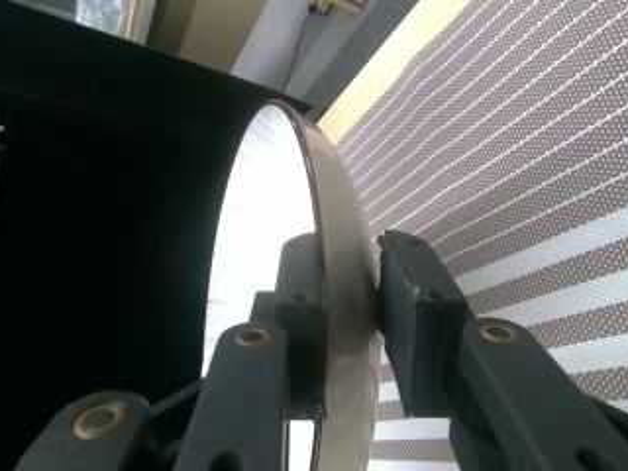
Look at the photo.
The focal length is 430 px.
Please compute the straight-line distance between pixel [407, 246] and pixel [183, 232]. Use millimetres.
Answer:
1356 millimetres
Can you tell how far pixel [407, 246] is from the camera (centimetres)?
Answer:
9.7 centimetres
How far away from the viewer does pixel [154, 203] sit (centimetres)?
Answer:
136.0 centimetres
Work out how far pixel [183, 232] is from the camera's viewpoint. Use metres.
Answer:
1.379 metres
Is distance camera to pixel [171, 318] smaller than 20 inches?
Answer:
no
